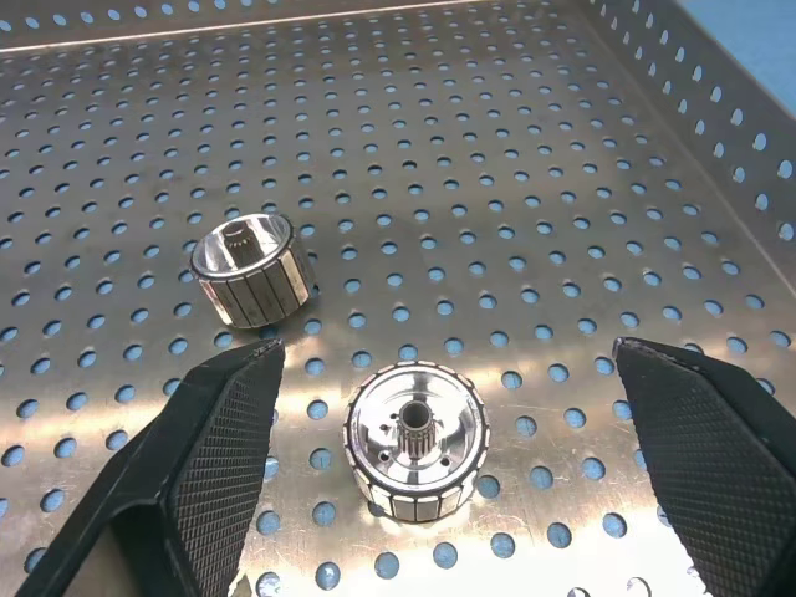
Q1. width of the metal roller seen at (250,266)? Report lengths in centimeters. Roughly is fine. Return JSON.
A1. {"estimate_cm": 4}

